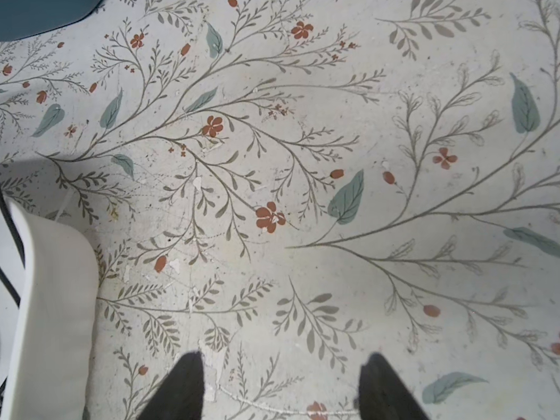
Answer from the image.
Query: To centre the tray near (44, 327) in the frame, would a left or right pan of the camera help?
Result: left
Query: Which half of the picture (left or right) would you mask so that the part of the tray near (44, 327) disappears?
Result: left
